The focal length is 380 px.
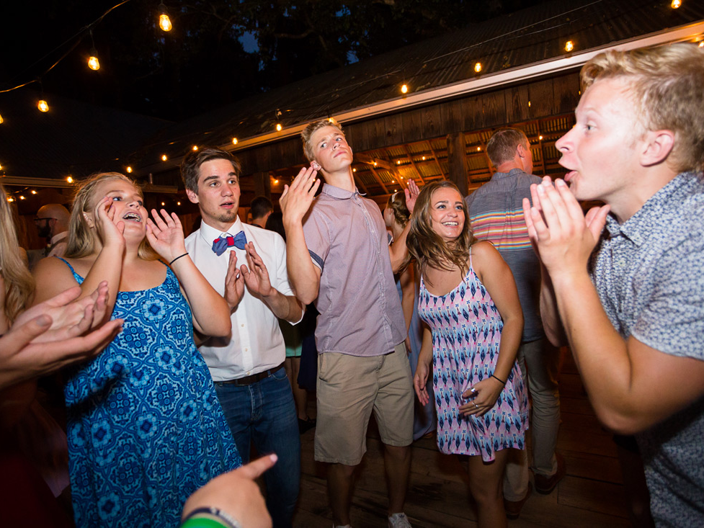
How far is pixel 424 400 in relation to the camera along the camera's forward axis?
233 centimetres

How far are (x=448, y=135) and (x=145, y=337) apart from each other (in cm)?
483

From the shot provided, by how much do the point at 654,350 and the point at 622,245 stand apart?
0.39 metres

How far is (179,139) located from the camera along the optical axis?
9.24 meters

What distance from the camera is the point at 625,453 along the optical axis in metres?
1.40

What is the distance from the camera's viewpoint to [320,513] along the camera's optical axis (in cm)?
258

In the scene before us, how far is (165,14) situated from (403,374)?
4.50 metres

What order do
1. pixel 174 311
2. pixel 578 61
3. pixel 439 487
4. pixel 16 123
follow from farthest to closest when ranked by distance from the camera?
pixel 16 123 > pixel 578 61 > pixel 439 487 > pixel 174 311

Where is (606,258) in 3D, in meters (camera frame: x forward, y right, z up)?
(1.15, 0.79, 0.02)

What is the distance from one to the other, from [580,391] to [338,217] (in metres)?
3.30

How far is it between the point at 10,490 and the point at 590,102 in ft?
6.93

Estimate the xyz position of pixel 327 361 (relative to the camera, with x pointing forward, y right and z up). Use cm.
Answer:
(207, -13, -54)

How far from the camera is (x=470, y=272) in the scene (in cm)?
197

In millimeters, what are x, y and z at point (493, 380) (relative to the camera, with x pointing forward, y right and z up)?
(1840, 699, -576)

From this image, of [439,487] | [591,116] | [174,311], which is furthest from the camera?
[439,487]

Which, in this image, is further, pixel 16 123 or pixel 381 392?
pixel 16 123

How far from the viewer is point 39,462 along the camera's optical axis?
74.4 inches

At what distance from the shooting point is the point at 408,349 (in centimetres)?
294

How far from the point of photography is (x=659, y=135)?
913 millimetres

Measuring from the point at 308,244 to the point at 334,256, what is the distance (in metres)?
0.16

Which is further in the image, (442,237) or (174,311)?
(442,237)

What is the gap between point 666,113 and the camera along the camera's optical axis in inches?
35.5

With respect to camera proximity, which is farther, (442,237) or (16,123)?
(16,123)
